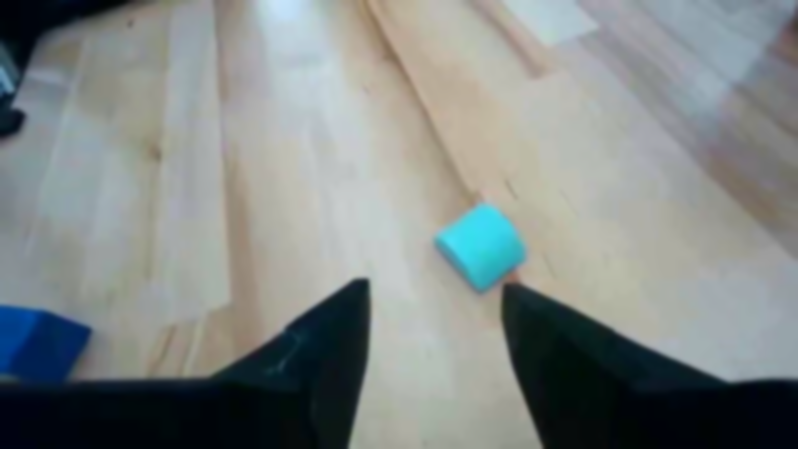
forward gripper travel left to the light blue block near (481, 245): 3.0 inches
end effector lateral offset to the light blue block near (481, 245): 1.0 inches to the right
